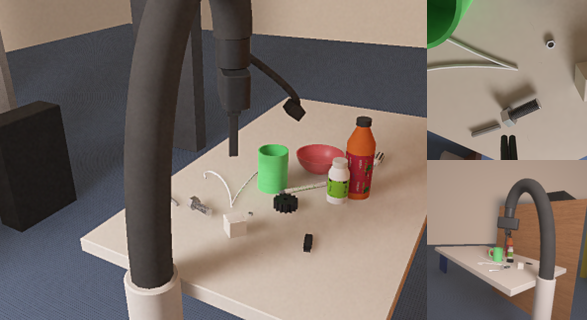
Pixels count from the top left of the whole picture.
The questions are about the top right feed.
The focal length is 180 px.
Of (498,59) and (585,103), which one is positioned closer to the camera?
(498,59)

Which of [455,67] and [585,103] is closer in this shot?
[455,67]

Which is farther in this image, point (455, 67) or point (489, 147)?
point (489, 147)

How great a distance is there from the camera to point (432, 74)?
0.747ft

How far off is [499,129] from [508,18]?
0.611ft

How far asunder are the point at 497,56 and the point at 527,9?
0.209ft

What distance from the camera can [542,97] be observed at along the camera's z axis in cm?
25.4

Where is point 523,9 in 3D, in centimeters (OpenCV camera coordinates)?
(1.7, -7.2, 18.2)

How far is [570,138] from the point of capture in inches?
12.30

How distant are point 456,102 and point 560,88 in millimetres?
151

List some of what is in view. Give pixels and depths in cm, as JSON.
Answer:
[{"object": "bolt", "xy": [519, 112], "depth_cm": 24.6}, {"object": "nut", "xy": [551, 46], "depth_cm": 20.4}]

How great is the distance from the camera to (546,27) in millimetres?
193

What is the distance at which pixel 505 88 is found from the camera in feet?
0.799

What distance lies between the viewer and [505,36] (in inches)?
7.81

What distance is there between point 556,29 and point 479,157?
1.361 metres

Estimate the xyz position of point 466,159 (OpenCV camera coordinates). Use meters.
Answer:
(-0.339, 0.662, 1.440)

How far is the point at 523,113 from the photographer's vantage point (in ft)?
0.806

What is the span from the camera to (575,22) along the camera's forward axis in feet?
0.626
